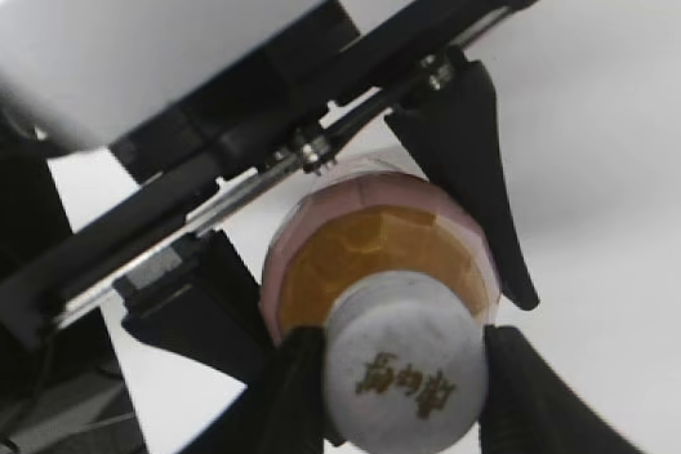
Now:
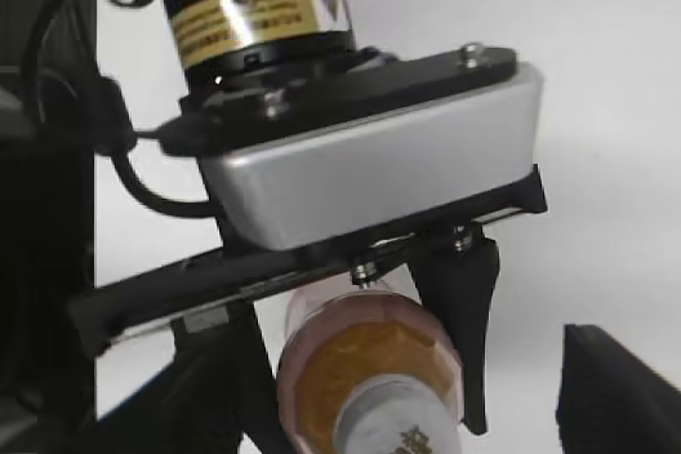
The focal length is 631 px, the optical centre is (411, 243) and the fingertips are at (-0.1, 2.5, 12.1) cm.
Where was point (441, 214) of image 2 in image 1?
[396, 48]
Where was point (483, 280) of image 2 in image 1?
[478, 116]
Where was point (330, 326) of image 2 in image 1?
[301, 233]
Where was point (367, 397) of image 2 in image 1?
[349, 306]
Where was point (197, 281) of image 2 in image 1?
[122, 224]
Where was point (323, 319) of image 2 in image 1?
[293, 227]
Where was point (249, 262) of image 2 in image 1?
[173, 180]
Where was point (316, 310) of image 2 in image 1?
[289, 219]
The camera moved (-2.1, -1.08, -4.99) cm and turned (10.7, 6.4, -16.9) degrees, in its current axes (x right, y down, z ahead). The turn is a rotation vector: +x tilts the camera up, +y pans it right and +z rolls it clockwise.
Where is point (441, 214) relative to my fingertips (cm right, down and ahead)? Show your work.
In image 1: (396, 48)
Lens distortion: small
Without the rotation = (396, 48) rotated by (-10.7, -6.4, 16.9) degrees = (366, 163)
Disparity in x = 366 - 441 = -75 px
Pixels from centre = 366 - 411 = -45 px
Depth = (focal length * move right - pixels from centre * move ahead) / disparity = (631 * (-2.1) - (-45) * (-4.99)) / (-75) = (-1325.1 - 224.55) / (-75) = -1549.65 / (-75) = 20.7 cm
Right of the camera = (x - centre x) * depth / focal length = (441 - 411) * 20.7 / 631 = 1.0 cm
Down from the camera = (y - centre y) * depth / focal length = (214 - 243) * 20.7 / 631 = -1.0 cm
From the fingertips = (right, down, depth) - fingertips = (1.0, -1.0, 20.7) - (-0.1, 2.5, 12.1) = (1.1, -3.5, 8.6) cm
If I closed now, would that point be between the fingertips? no
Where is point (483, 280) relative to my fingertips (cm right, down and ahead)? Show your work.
In image 1: (478, 116)
Lens distortion: small
Without the rotation = (478, 116) rotated by (-10.7, -6.4, 16.9) degrees = (424, 248)
Disparity in x = 424 - 483 = -59 px
Pixels from centre = 424 - 411 = 13 px
Depth = (focal length * move right - pixels from centre * move ahead) / disparity = (631 * (-2.1) - 13 * (-4.99)) / (-59) = (-1325.1 - (-64.87)) / (-59) = -1260.23 / (-59) = 21.4 cm
Right of the camera = (x - centre x) * depth / focal length = (483 - 411) * 21.4 / 631 = 2.4 cm
Down from the camera = (y - centre y) * depth / focal length = (280 - 243) * 21.4 / 631 = 1.3 cm
From the fingertips = (right, down, depth) - fingertips = (2.4, 1.3, 21.4) - (-0.1, 2.5, 12.1) = (2.5, -1.2, 9.3) cm
If I closed now, would that point be between the fingertips? no
